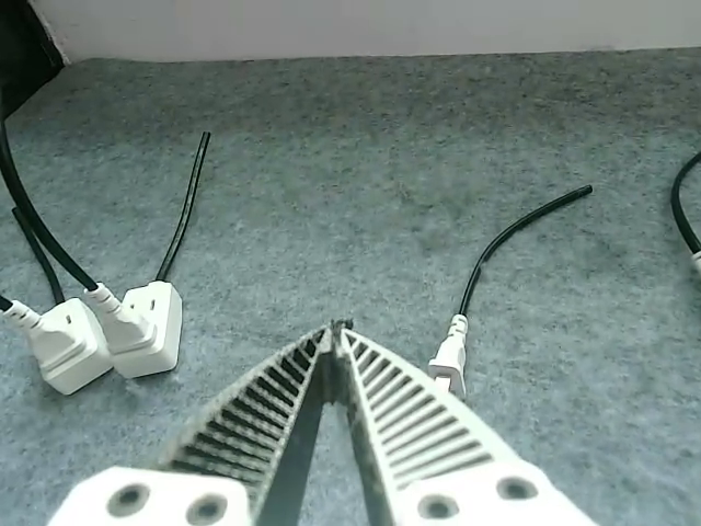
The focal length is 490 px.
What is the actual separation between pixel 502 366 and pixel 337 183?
0.546 ft

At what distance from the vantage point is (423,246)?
11.34 inches

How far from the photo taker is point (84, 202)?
366 millimetres

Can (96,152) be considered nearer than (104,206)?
No

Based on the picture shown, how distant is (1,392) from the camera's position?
10.56 inches

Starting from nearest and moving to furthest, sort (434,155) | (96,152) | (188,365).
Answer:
(188,365) → (434,155) → (96,152)

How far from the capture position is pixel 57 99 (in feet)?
1.572

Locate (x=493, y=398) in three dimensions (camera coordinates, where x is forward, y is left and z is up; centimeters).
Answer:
(22.3, -6.5, -6.1)

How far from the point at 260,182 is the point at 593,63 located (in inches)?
10.63

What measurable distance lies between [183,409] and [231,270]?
88 millimetres

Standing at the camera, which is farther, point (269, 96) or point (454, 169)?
point (269, 96)

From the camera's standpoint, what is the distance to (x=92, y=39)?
50.7cm

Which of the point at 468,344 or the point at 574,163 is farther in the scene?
the point at 574,163

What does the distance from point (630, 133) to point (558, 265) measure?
12.6cm

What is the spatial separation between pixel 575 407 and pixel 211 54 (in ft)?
1.471

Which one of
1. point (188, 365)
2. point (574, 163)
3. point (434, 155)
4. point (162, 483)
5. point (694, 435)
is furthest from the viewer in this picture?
point (434, 155)

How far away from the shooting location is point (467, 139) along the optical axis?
345 millimetres

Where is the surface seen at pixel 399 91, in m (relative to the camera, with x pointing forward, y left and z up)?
(0.397, -0.040, 0.137)

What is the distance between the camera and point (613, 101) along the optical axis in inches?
13.65

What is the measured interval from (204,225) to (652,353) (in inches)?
10.45

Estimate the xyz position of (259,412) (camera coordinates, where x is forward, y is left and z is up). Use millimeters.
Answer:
(94, 17, -28)

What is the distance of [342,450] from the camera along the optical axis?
21.8 cm

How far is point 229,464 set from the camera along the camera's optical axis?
82 mm
